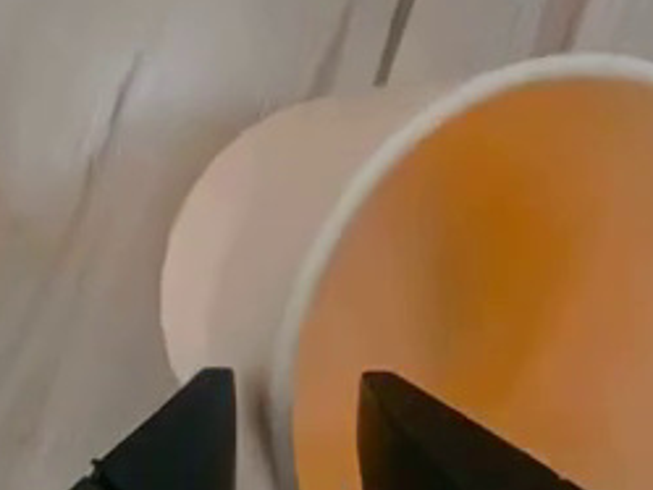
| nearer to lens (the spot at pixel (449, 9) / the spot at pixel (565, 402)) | the spot at pixel (565, 402) |
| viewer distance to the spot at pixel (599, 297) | 15.9 cm |
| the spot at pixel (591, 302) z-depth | 16.0 cm |
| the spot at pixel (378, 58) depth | 20.0 cm |
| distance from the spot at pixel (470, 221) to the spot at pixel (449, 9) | 5.6 cm |
